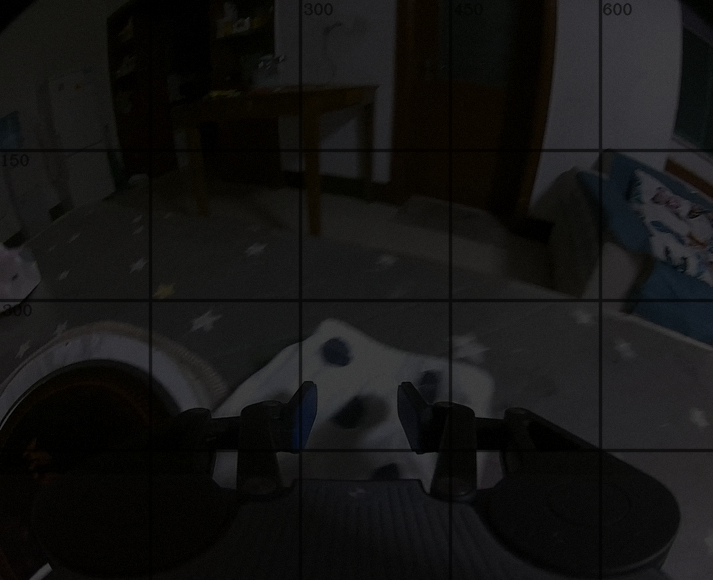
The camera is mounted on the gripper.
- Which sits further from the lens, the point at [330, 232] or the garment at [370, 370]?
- the point at [330, 232]
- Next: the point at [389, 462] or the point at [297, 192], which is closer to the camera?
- the point at [389, 462]
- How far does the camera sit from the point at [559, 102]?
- 1.24 m
